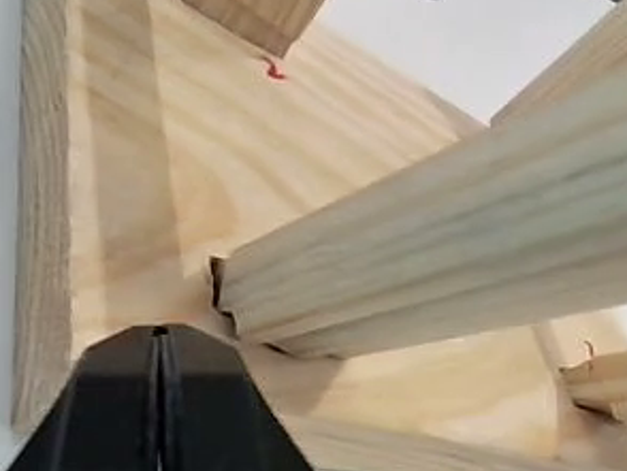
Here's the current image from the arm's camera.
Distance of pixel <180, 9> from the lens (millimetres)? about 175 mm
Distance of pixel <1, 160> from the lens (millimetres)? about 139 mm
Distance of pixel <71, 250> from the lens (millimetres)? about 108 mm
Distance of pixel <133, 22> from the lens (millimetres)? about 157 mm
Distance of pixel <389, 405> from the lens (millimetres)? about 145 mm
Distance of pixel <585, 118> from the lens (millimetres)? about 90 mm
